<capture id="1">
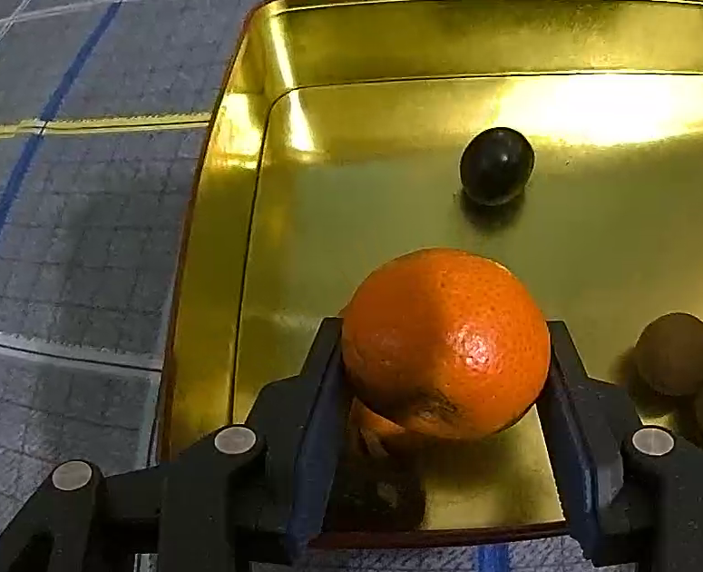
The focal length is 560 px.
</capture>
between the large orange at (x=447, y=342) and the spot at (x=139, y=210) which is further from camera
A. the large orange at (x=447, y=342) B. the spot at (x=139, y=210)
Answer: B
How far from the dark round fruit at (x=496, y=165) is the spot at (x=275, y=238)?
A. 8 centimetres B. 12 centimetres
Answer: A
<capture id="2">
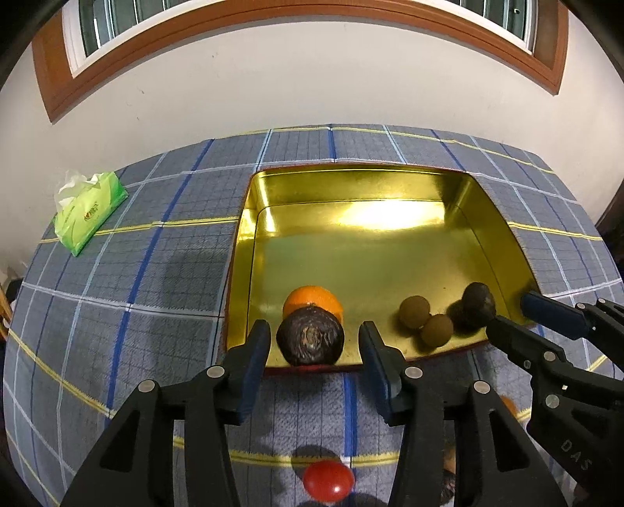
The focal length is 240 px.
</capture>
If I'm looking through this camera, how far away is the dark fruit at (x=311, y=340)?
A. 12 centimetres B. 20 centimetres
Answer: A
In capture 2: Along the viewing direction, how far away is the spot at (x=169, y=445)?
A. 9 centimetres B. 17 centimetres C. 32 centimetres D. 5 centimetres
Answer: D
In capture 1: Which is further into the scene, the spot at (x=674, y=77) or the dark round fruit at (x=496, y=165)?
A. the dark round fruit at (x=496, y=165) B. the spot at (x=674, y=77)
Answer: B
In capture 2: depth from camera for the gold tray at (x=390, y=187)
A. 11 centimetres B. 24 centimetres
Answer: B
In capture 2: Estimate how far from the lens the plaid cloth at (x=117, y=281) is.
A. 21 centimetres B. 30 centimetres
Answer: A
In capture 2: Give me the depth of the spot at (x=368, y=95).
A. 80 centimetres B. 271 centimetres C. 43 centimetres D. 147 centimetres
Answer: C
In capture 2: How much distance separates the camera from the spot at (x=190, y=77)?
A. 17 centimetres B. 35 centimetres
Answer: B
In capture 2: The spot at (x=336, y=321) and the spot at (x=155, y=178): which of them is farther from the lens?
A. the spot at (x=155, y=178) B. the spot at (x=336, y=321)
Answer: A
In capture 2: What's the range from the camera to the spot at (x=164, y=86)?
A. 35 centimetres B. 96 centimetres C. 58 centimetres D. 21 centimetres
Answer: A
